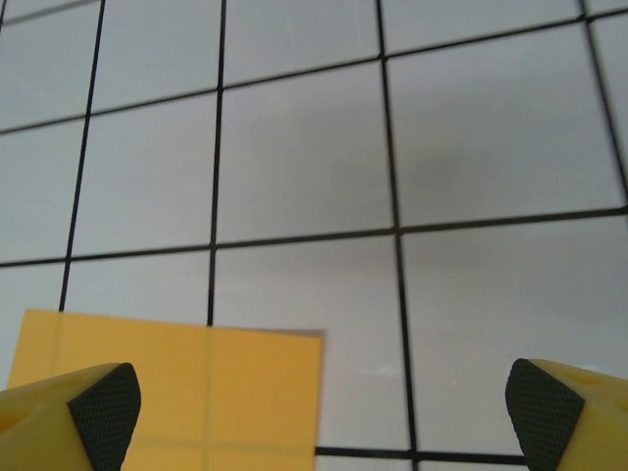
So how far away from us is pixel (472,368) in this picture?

Somewhere near 0.168 meters.

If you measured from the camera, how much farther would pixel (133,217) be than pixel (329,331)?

By about 0.045 meters.

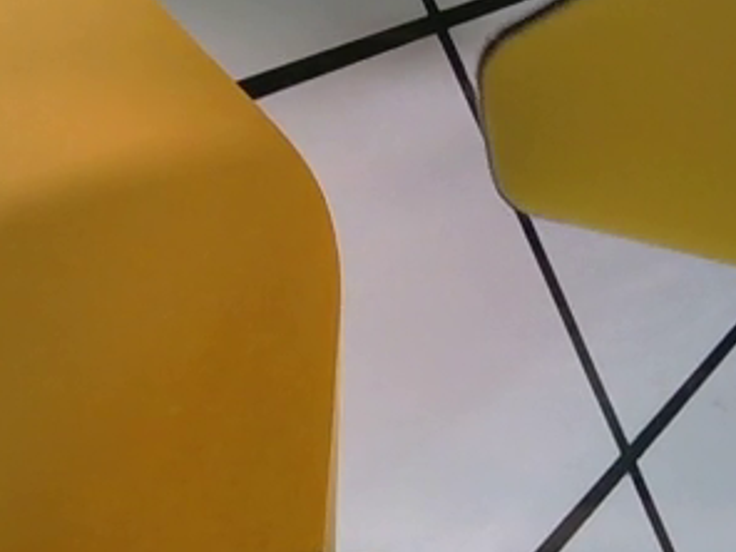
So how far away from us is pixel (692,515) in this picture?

Somewhere near 0.226 meters.

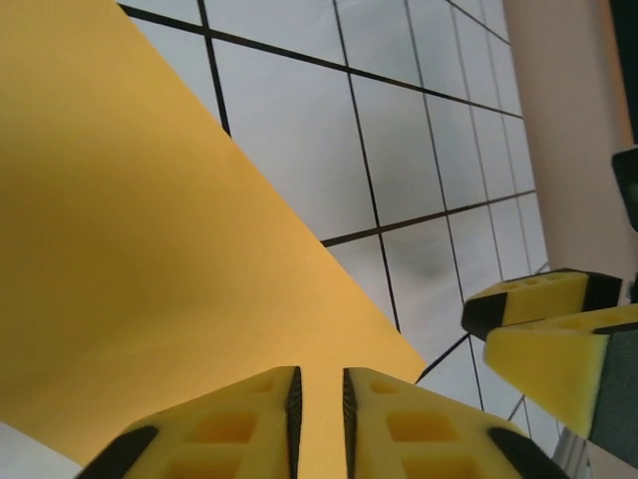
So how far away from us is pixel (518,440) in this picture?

Somewhere near 0.060 meters.

